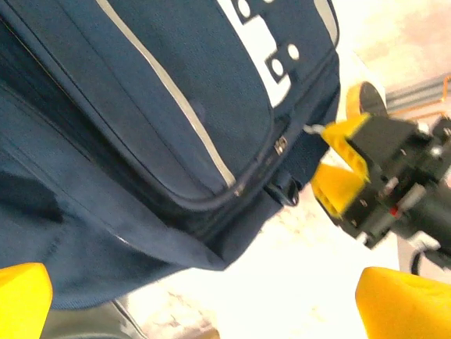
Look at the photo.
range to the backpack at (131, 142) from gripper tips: 9.1 centimeters
